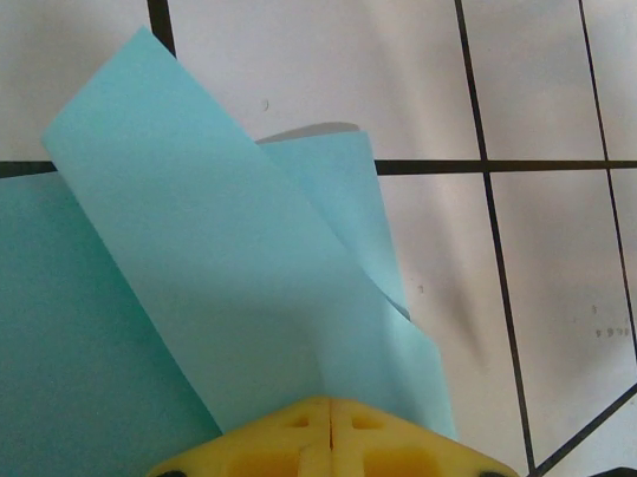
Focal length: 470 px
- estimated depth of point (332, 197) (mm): 107
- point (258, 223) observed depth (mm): 87
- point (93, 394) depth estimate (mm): 72
